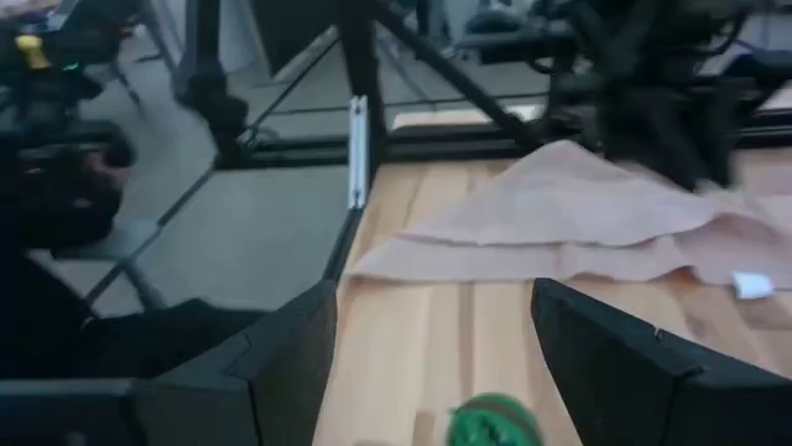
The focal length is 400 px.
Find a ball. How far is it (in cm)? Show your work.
Position in the image: (491, 425)
Endpoints: (451, 419), (535, 419)
Apparent size = 535 − 451 = 84 px
True size ≈ 5.1 cm
Depth = focal length × true size ÷ apparent size = 400 × 5.1 ÷ 84 = 24.3 cm
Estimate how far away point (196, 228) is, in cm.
209.6
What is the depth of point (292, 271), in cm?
174.1
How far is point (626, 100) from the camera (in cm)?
29.1
